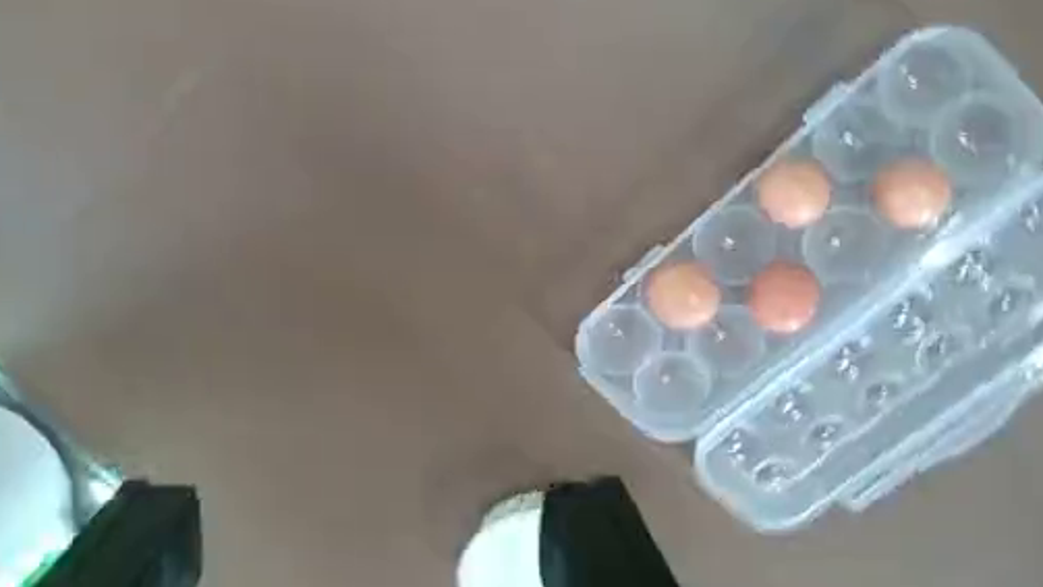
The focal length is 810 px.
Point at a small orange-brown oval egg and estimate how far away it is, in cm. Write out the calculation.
Position in the image: (782, 295)
Opposite edges: (774, 333), (792, 264)
Size in pixels = sqrt((792 - 774)^2 + (333 - 264)^2) = 71 px
True size ≈ 4.4 cm
Depth = focal length * true size / size in pixels = 810 * 4.4 / 71 = 50.2 cm
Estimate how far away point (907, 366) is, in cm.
53.0
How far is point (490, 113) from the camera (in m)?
0.533
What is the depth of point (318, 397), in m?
0.608
